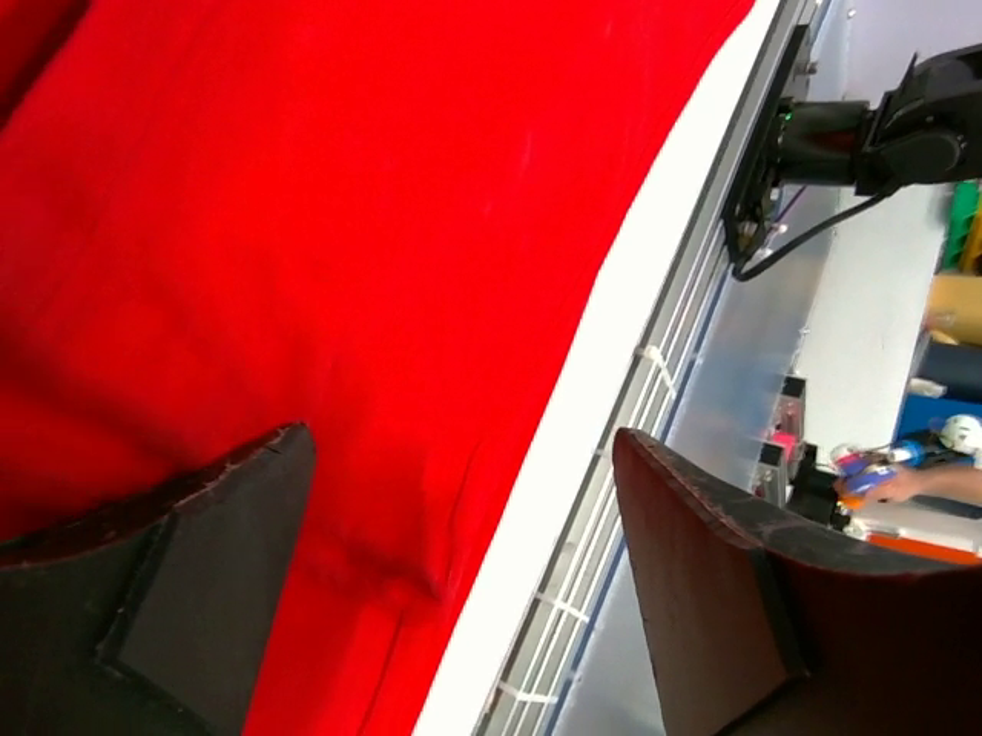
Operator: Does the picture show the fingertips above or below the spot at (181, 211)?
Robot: Below
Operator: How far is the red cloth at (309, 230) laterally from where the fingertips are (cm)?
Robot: Left: 4 centimetres
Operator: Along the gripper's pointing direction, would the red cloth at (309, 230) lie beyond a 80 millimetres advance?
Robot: No
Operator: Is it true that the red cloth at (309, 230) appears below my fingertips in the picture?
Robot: No
